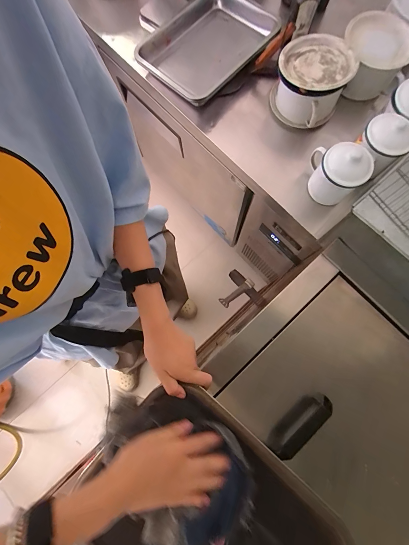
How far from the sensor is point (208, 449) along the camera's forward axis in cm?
33.4

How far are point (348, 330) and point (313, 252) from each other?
255 mm

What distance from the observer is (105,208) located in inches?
11.72

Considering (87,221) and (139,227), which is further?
(139,227)

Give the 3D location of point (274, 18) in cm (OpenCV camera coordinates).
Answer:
(19.3, -69.7, 68.1)

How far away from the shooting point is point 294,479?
339mm

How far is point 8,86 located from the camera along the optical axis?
0.175 meters

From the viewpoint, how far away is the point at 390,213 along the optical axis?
2.054 ft

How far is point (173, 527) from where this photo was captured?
322 mm

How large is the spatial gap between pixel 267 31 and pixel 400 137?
475 mm

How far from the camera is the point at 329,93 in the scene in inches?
22.36

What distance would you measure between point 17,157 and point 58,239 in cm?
8.2

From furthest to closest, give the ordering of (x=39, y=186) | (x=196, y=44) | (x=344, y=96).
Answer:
(x=196, y=44) → (x=344, y=96) → (x=39, y=186)

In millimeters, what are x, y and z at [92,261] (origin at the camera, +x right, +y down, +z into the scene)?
(-151, -15, 335)

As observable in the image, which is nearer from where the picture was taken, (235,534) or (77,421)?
(235,534)

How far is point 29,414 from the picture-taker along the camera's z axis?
128.7 cm

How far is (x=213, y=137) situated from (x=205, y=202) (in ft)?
1.374

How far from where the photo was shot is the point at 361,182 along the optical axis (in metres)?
0.525

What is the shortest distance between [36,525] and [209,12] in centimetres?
117.0

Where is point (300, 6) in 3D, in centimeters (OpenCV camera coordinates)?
(24.0, -66.5, 62.1)

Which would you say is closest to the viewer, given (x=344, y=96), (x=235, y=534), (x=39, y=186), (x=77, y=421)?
(x=39, y=186)

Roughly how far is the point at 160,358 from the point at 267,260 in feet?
3.145

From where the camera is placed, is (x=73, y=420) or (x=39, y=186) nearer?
(x=39, y=186)
